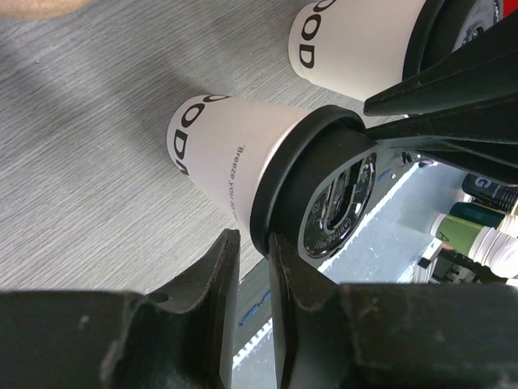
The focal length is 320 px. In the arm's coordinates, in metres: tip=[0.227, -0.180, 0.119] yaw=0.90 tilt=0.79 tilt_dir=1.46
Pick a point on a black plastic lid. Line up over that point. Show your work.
Black plastic lid: at (324, 203)
Spot straight below the gripper: (248, 232)
Gap right in the image ≈ 0.031 m
Gap up in the image ≈ 0.012 m
Image right, in the arm's axes = (cos(yaw), sin(yaw)) = (cos(0.90), sin(0.90)) = (0.622, 0.783)
Image up, in the arm's axes = (-sin(yaw), cos(yaw)) = (-0.783, 0.622)
Move = gap right × image right + gap up × image up = 0.031 × (0.622, 0.783) + 0.012 × (-0.783, 0.622) = (0.010, 0.032) m
Goal = tip + move = (0.227, -0.180) + (0.010, 0.032) = (0.237, -0.148) m
Length of the move = √(0.010² + 0.032²) = 0.034 m
Lined up already (within 0.02 m)? 0.034 ≥ 0.02, so no
